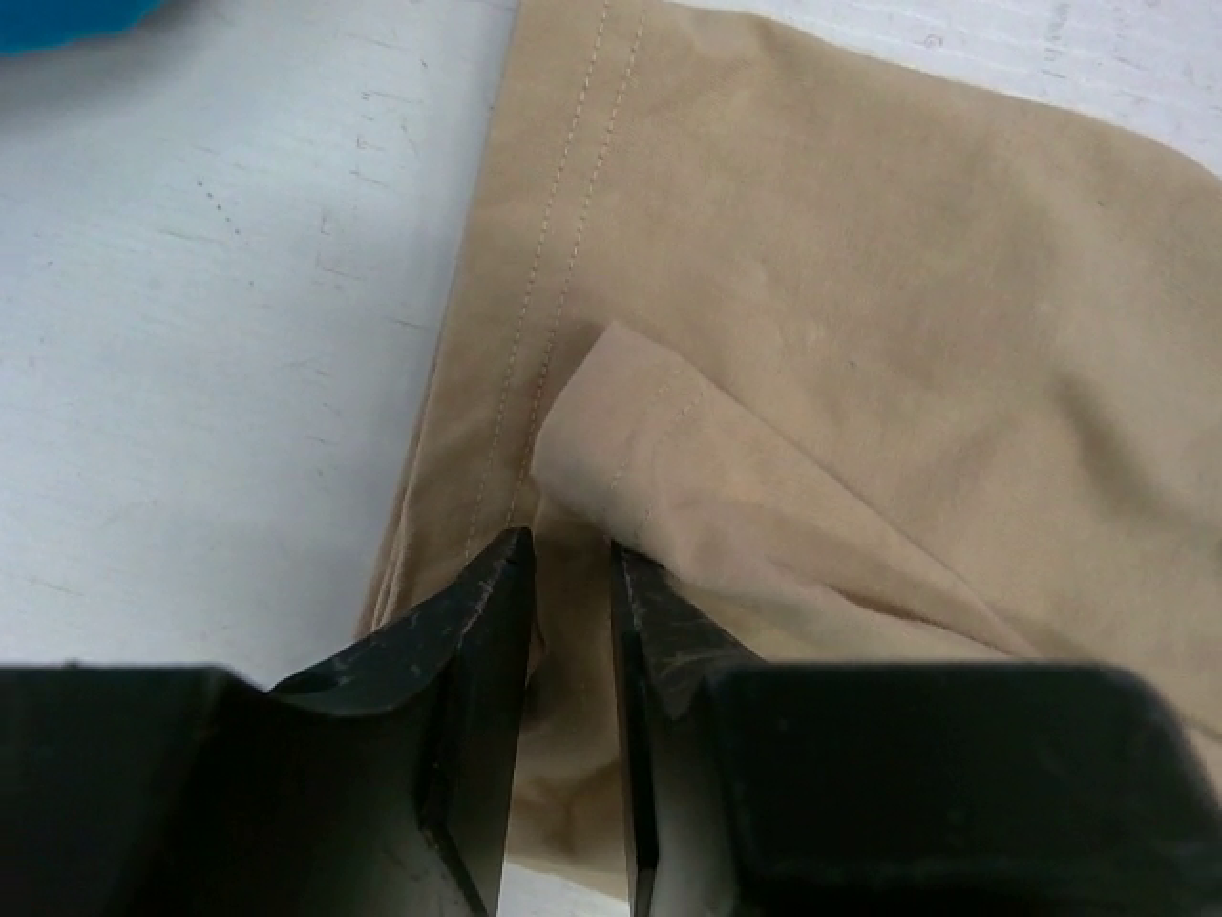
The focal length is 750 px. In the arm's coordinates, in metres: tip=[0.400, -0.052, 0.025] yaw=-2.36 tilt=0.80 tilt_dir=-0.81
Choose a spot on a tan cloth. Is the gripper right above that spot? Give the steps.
Tan cloth: pixel (902, 411)
Spot straight below the gripper: (569, 547)
Error right in the picture ≈ 0.066 m
Error up in the picture ≈ 0.028 m
Picture right, in the arm's axes = (cos(yaw), sin(yaw)) = (cos(-2.36), sin(-2.36)) = (-0.710, -0.704)
Picture up, in the arm's axes = (-sin(yaw), cos(yaw)) = (0.704, -0.710)
Move = error right * picture right + error up * picture up = 0.066 * (-0.710, -0.704) + 0.028 * (0.704, -0.710) = (-0.027, -0.066) m
Goal = tip + move = (0.400, -0.052) + (-0.027, -0.066) = (0.373, -0.118) m
Distance to move = sqrt((-0.027)^2 + (-0.066)^2) = 0.071 m
Lined up (within 0.02 m)? 0.071 >= 0.02, so no
